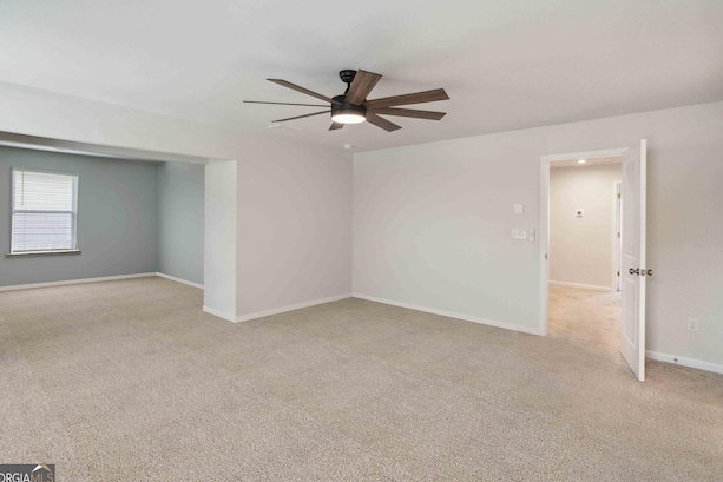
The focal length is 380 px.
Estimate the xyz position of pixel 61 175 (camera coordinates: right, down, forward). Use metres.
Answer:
(-5.62, -1.24, 6.99)

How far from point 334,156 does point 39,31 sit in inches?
162

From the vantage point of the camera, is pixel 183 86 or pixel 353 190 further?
pixel 353 190

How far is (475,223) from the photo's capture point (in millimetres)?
5007

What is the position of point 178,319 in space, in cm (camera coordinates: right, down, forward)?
(-239, 103, 491)

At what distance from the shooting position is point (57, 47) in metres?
2.46

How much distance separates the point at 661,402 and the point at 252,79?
4.01 m

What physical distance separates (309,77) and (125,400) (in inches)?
110

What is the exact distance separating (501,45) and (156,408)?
339cm

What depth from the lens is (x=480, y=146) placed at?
16.1ft

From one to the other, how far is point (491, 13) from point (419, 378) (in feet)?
8.82

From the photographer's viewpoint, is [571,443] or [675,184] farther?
[675,184]

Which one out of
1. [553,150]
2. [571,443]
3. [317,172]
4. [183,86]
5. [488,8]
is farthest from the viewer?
[317,172]

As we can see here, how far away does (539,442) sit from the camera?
7.62 ft

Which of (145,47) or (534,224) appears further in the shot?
(534,224)

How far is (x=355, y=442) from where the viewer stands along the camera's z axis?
2.31 m

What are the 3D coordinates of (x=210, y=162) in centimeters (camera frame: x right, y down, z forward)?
(-206, -108, 510)

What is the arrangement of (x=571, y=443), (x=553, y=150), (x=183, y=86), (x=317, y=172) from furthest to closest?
1. (x=317, y=172)
2. (x=553, y=150)
3. (x=183, y=86)
4. (x=571, y=443)

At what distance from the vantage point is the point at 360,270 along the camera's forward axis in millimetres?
6396

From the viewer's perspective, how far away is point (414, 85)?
10.0ft

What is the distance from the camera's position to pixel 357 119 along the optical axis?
2804 mm

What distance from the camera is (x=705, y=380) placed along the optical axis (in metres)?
3.30

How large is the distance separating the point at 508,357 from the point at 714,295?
1927 mm
